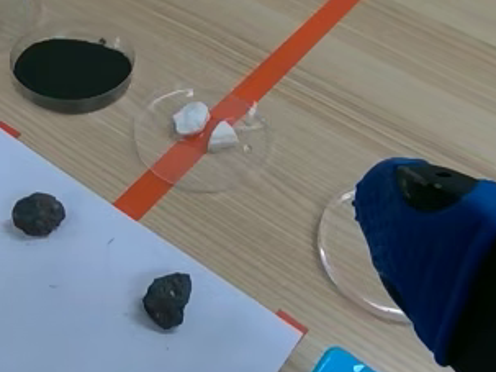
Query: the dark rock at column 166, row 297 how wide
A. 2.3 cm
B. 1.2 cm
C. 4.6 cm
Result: A
